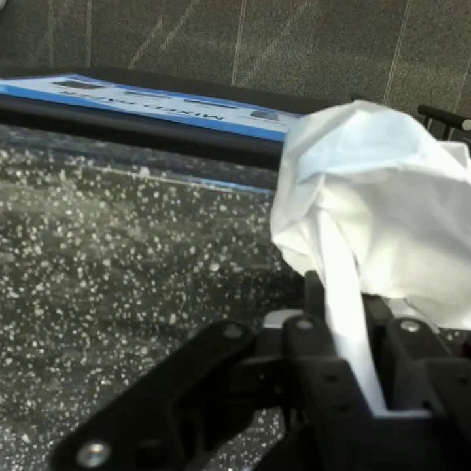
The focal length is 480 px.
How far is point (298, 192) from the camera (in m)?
0.15
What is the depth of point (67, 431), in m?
0.22
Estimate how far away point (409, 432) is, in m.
0.09
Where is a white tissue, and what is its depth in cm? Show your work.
Position in the image: (393, 214)
Opposite edges: (327, 108), (456, 328)
Apparent size = sqrt((456 - 327)**2 + (328 - 108)**2) = 255 px
Real size ~ 8.5 cm
Distance from the camera = focal length * real size / apparent size = 480 * 8.5 / 255 = 16.0 cm
